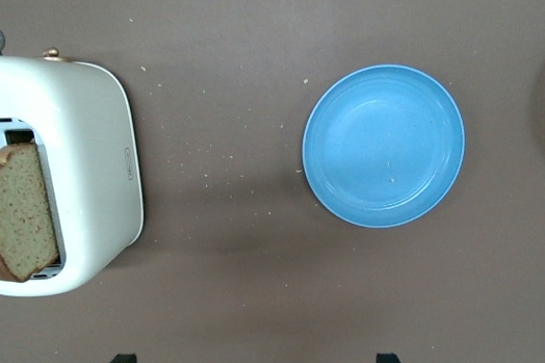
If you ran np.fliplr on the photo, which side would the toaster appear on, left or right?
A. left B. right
B. right
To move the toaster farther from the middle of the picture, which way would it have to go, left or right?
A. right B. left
B. left
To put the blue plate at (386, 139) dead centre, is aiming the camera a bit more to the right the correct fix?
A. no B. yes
B. yes
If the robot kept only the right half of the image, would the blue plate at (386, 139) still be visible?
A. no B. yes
B. yes
